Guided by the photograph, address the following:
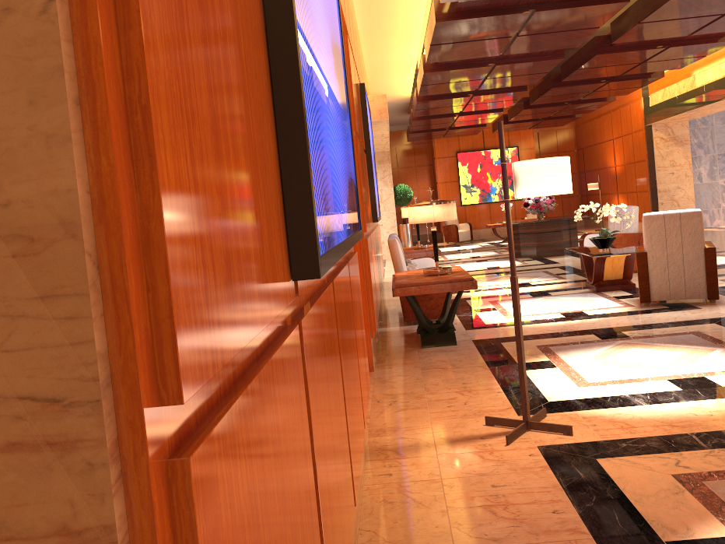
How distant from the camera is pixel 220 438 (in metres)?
0.76

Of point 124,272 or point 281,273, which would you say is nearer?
point 124,272

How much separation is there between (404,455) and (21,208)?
3.17 meters

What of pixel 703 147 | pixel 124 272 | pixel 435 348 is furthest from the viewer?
pixel 703 147

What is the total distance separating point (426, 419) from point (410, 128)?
14476mm

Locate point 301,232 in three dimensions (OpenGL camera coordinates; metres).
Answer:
(-0.12, 0.08, -1.34)

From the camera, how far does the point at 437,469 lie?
3.32 m

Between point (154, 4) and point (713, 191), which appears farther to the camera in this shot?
point (713, 191)

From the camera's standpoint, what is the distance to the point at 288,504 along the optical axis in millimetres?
1127

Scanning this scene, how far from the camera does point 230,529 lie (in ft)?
2.53

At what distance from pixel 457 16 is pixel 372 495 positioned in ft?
19.6

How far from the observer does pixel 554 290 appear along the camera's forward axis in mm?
8900

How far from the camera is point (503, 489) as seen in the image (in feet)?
9.92

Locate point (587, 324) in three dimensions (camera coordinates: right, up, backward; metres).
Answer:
(2.10, -0.49, -6.44)

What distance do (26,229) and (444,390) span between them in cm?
428

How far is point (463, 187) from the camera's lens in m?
22.0

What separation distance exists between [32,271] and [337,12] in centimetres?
281

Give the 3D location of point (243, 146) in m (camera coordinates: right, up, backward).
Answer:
(-0.18, 0.18, -1.01)

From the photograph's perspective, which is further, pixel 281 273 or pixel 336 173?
pixel 336 173

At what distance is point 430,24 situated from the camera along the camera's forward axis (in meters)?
8.29

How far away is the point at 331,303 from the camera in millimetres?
2117

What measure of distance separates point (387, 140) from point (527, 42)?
19.7 feet

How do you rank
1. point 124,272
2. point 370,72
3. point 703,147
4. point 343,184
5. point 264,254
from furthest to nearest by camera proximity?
point 703,147 → point 370,72 → point 343,184 → point 264,254 → point 124,272
